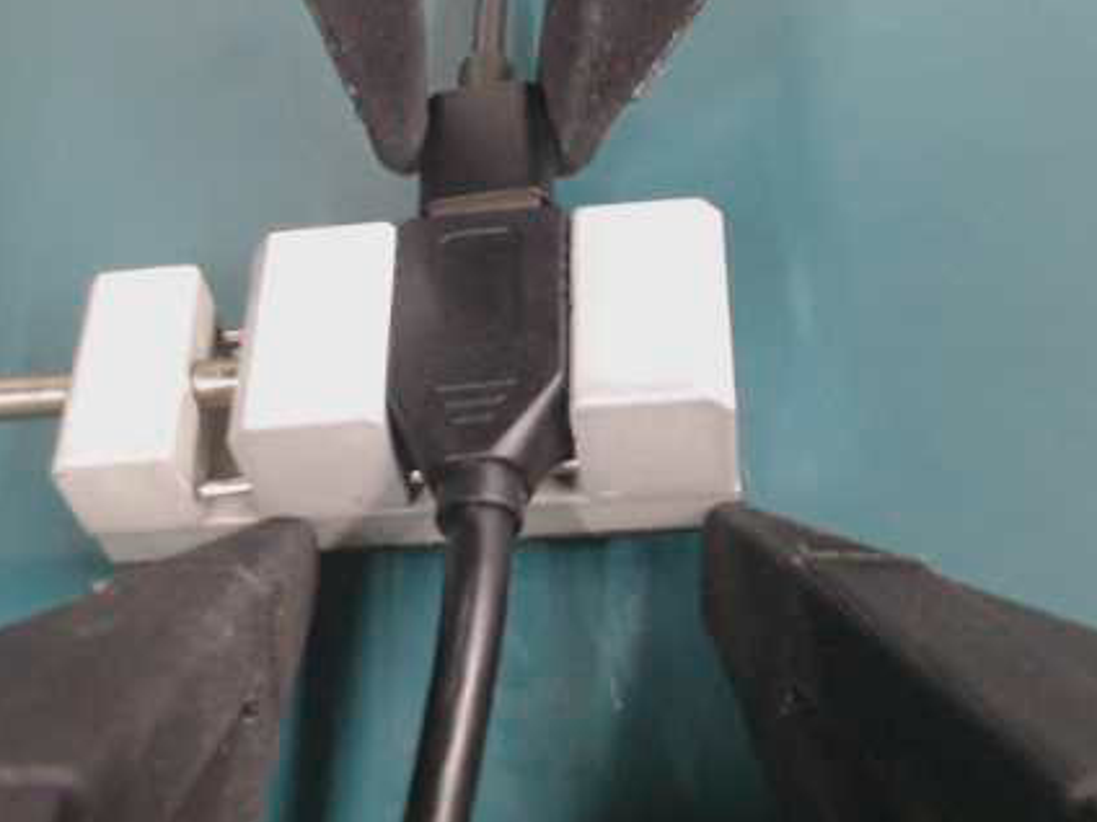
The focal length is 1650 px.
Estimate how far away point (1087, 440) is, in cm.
17.3
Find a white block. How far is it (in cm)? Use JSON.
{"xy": [128, 469], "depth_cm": 15.1}
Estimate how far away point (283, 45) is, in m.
0.215
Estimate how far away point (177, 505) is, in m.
0.167
